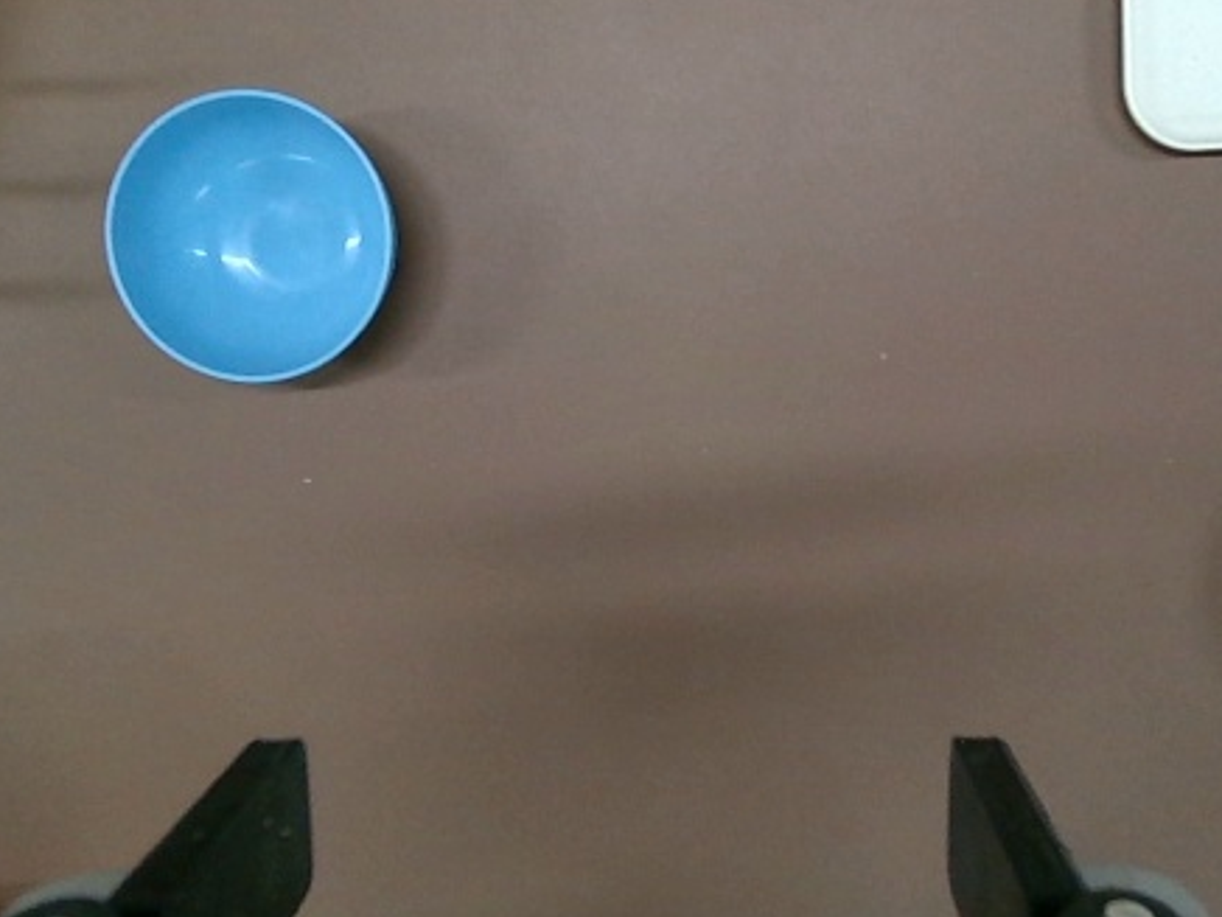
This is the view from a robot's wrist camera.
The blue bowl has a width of 13.2cm.
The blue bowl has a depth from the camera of 54.0cm.
